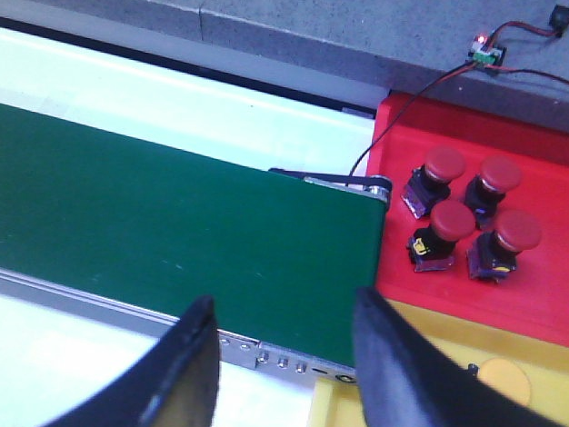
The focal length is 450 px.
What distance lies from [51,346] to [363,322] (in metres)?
0.36

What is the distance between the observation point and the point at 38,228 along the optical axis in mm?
354

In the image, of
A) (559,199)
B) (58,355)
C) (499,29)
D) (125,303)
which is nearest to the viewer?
(125,303)

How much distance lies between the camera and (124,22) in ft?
1.67

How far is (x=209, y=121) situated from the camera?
1.706ft

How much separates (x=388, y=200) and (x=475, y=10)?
0.916 ft

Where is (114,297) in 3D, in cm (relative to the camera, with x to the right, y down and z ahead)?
(-12.5, 6.2, 33.2)

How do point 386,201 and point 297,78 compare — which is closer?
point 386,201

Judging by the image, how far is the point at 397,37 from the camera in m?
0.48

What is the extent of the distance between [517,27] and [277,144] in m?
0.30

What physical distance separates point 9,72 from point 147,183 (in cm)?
29.3

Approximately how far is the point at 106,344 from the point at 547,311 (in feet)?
1.31

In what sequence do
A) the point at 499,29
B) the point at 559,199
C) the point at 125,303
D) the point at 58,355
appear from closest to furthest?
1. the point at 125,303
2. the point at 58,355
3. the point at 499,29
4. the point at 559,199

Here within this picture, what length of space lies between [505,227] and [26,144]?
1.378 feet

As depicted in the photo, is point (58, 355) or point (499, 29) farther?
point (499, 29)

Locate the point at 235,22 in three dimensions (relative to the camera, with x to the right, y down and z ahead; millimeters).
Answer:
(-51, -202, 470)

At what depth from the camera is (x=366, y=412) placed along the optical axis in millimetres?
87

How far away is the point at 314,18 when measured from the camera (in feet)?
1.58

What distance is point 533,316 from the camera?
424 millimetres

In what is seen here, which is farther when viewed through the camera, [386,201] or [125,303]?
[386,201]

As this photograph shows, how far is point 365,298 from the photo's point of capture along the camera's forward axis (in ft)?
0.34

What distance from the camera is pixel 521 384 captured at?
1.033ft

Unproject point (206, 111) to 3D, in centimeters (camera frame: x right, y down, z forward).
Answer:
(-9.2, -12.1, 52.8)
